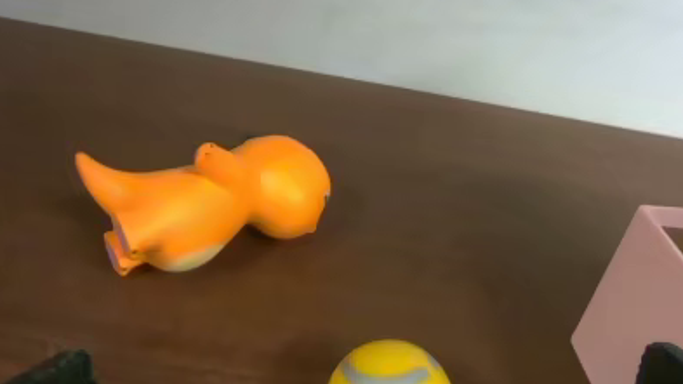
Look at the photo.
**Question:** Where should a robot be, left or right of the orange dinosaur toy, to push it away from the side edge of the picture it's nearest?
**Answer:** left

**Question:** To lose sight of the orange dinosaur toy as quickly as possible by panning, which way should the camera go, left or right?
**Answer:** right

